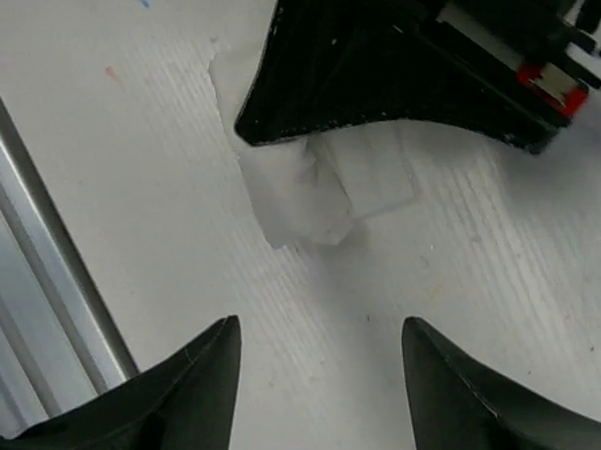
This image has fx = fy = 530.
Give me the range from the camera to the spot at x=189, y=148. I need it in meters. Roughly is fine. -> Roughly 0.25 m from the viewpoint.
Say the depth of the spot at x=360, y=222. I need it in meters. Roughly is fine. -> It's roughly 0.24 m from the lens.
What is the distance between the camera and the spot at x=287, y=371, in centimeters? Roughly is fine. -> Approximately 25 cm.
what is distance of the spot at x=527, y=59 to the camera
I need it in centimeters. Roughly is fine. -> Estimated at 14 cm.
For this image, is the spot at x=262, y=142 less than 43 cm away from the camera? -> Yes.
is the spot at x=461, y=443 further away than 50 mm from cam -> Yes.
